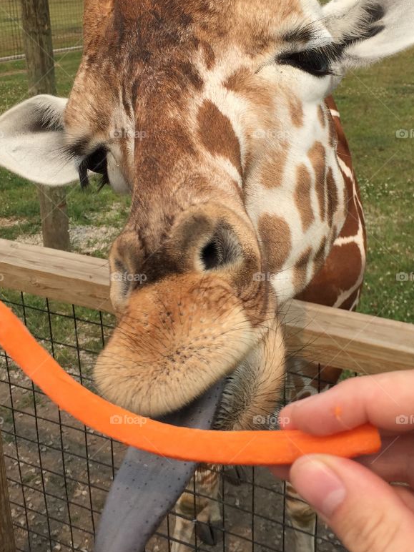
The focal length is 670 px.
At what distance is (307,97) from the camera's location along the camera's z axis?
7.72 ft

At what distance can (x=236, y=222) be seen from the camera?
169cm

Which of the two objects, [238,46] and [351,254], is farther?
[351,254]

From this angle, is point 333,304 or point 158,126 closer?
point 158,126

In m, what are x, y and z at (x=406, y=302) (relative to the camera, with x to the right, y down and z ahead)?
(1.84, 0.25, 6.13)

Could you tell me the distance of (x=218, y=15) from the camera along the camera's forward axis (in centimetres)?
223

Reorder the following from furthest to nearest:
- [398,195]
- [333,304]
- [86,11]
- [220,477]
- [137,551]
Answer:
[398,195], [220,477], [333,304], [86,11], [137,551]

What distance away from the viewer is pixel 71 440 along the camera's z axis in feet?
15.8

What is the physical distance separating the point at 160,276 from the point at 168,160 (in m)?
0.43

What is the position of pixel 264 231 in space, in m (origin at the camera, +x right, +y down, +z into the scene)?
(0.19, -0.15, 2.21)

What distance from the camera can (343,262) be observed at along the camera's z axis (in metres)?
3.56

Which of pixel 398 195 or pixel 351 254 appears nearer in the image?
pixel 351 254

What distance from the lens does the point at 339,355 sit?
6.70 ft

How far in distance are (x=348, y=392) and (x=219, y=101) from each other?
113cm

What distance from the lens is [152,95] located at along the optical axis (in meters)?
2.05

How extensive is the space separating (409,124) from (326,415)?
11084 millimetres

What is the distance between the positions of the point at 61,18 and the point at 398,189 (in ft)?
45.3

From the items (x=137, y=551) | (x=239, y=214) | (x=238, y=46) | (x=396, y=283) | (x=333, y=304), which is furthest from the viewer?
(x=396, y=283)

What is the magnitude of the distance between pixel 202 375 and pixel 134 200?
0.63 m

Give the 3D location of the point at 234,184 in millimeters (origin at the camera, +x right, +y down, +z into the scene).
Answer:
(79, -268, 1955)

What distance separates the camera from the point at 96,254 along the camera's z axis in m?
7.41

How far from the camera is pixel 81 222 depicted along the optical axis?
8.31 meters

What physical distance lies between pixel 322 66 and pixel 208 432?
61.0 inches
